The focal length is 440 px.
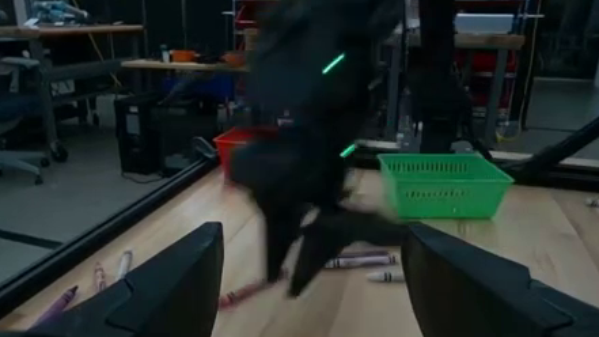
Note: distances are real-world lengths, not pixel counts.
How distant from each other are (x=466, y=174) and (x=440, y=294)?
24.15 inches

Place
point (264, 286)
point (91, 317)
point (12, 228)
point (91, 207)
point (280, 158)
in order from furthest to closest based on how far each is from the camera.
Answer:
point (91, 207) > point (12, 228) > point (264, 286) > point (280, 158) > point (91, 317)

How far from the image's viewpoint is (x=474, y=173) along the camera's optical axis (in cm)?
64.7

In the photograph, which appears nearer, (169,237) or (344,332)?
(344,332)

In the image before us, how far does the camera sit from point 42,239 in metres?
2.056

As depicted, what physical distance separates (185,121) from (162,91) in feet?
1.501

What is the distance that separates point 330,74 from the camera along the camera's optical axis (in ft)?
1.028

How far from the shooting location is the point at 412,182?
569 millimetres

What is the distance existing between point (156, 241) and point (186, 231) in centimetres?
4.0

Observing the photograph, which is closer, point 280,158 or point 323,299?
point 280,158

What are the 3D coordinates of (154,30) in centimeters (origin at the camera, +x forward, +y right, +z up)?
(378.5, -127.3, 120.5)

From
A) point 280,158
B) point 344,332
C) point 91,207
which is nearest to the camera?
point 280,158

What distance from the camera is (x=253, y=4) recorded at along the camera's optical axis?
3.483 meters

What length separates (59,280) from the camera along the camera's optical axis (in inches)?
17.19

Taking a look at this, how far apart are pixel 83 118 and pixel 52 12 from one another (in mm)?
919

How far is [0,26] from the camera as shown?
115.71 inches

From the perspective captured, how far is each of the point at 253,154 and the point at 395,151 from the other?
52.1 centimetres

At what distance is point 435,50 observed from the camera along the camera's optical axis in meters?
0.635

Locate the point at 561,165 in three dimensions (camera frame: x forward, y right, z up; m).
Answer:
(0.742, 0.433, 0.005)

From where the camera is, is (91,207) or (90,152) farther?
(90,152)

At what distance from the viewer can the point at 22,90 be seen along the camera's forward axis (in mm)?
2840

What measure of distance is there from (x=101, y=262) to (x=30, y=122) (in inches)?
124.65

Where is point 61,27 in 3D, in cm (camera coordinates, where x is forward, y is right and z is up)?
(306.8, -170.8, 100.9)
